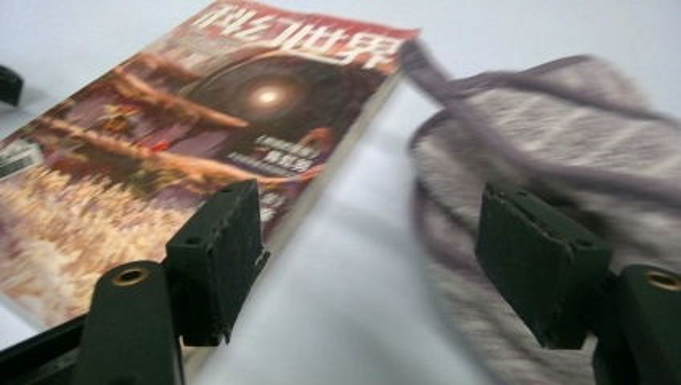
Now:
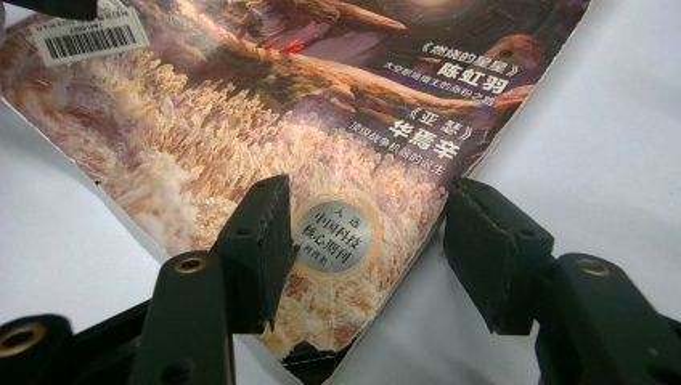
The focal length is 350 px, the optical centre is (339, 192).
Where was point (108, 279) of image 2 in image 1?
out of view
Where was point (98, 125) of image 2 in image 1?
out of view
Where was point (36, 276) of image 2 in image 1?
out of view
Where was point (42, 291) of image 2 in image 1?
out of view
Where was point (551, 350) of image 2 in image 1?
on the gripper
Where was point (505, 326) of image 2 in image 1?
on the gripper
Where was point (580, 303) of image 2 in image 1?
on the gripper
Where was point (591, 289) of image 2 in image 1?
on the gripper
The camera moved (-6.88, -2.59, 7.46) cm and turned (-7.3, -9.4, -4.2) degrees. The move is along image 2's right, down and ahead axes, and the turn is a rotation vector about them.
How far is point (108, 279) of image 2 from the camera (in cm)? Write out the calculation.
Same point in image 1: out of view, so can't triangulate
Estimated depth: about 11.4 cm
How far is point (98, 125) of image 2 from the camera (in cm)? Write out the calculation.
Same point in image 1: out of view, so can't triangulate
Estimated depth: about 13.6 cm
